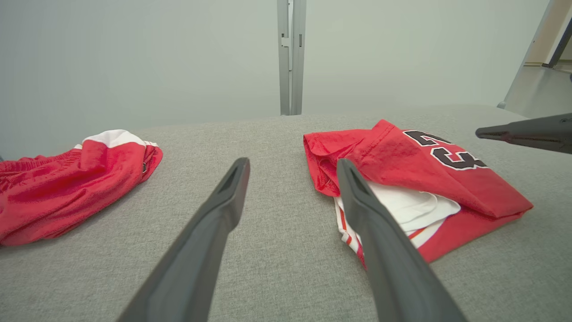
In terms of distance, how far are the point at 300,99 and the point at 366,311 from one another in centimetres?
68.7

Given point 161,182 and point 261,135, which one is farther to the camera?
point 261,135

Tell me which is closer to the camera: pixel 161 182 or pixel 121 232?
pixel 121 232

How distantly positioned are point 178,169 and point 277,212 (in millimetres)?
160

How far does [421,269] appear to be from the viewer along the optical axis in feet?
0.191

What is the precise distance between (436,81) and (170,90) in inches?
38.00

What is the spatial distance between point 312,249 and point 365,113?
14.29 inches

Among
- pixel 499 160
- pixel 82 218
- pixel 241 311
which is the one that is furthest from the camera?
pixel 499 160

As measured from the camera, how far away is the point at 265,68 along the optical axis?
705mm

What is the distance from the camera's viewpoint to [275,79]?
2.395 feet

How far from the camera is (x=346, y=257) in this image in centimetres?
19.8

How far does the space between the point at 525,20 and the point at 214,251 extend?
1279mm

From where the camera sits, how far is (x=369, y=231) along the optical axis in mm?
75

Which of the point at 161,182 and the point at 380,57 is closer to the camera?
the point at 161,182

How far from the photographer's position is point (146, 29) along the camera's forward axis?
590 millimetres

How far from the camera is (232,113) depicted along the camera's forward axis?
765 millimetres

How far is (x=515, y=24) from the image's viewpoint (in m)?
0.766

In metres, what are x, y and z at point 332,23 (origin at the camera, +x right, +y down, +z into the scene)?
(0.141, -0.403, 0.662)

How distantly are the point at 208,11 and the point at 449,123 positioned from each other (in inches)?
26.04

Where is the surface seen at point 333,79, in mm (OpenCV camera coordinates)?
(163, -261, 757)

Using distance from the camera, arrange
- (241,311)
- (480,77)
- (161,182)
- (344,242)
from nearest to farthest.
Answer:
(241,311) < (344,242) < (161,182) < (480,77)

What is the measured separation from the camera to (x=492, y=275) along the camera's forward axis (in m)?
0.186

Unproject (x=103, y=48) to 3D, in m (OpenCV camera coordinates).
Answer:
(-0.516, -0.298, 0.593)
